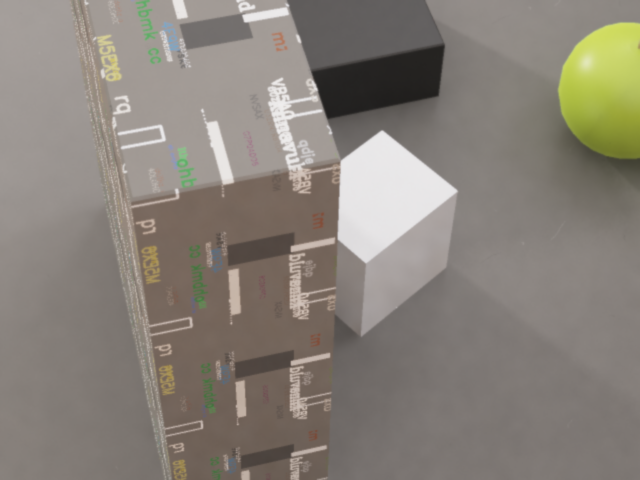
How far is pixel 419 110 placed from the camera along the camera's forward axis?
77.0cm

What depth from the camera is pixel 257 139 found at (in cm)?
39.6

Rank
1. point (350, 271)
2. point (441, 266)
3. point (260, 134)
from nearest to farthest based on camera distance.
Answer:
1. point (260, 134)
2. point (350, 271)
3. point (441, 266)

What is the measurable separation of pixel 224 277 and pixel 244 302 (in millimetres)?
16

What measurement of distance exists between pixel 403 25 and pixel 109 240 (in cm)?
18.6

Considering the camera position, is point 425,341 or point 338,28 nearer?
point 425,341

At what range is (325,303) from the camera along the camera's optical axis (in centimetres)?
44.8

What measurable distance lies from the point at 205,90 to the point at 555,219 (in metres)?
0.36

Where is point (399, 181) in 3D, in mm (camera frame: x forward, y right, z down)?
(664, 36, -27)

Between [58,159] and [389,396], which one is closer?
[389,396]

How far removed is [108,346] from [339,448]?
0.392 feet

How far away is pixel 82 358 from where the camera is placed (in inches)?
26.72

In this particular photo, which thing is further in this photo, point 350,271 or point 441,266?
point 441,266

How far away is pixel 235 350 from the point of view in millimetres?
457

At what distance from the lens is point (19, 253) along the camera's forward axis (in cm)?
71.3

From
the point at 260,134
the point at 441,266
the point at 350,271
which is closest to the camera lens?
the point at 260,134

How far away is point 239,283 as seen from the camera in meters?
0.43

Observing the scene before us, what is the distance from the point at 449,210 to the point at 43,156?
0.22 metres

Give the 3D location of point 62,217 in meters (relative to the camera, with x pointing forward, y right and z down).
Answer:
(0.726, -0.128, -0.011)

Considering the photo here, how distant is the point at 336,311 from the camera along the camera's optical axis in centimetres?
69.2

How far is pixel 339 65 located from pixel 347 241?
125 mm

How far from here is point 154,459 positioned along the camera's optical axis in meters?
0.65

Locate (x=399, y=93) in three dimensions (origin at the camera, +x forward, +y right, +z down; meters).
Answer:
(0.763, 0.042, -0.076)
